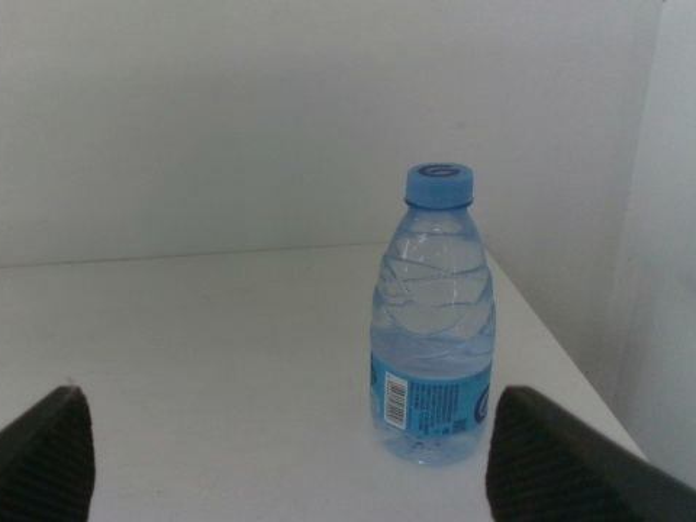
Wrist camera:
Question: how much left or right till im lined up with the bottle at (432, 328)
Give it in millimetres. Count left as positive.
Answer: -83

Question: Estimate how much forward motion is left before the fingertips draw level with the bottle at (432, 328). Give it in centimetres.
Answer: 20.4

